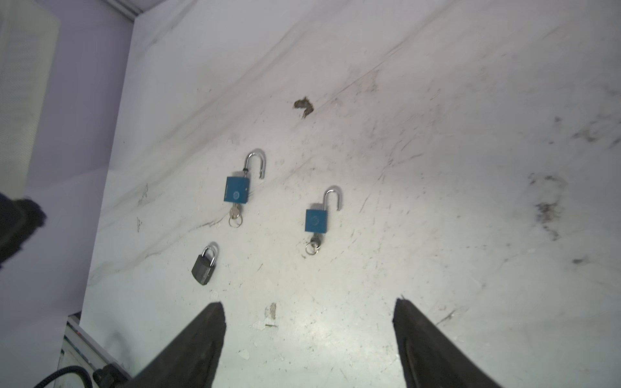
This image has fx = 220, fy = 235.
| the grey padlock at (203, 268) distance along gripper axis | 17.3 centimeters |
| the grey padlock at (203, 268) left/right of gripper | left |
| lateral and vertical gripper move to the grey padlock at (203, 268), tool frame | left: 14.7 centimeters, down: 15.3 centimeters |
